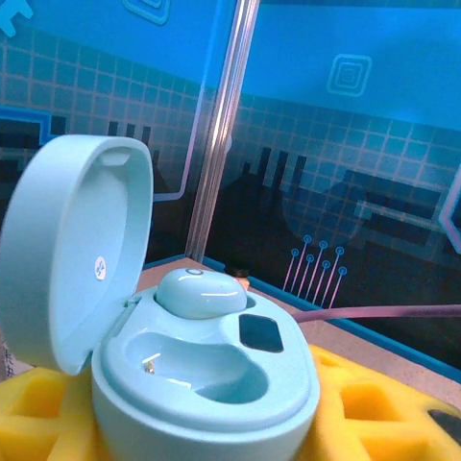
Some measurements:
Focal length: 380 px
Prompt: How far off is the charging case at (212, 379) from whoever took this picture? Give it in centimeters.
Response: About 6.6 cm.

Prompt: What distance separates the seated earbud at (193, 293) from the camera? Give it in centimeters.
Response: The depth is 7.9 cm.

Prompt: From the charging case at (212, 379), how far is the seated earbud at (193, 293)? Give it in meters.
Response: Around 0.019 m.

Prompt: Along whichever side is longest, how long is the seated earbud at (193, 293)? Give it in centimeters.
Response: around 2.0 cm

